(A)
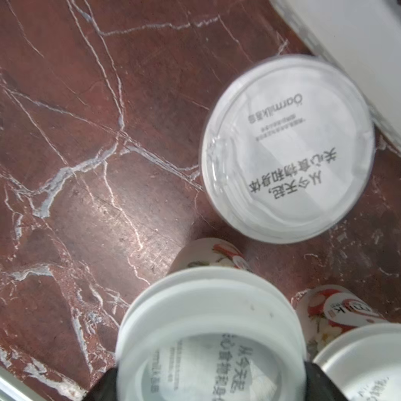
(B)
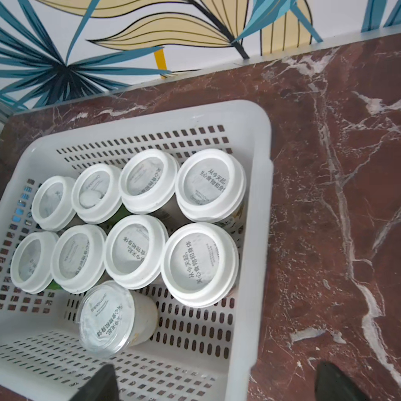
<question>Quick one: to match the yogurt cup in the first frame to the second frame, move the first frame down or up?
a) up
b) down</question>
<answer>b</answer>
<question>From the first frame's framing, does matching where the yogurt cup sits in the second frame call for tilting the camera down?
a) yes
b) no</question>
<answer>b</answer>
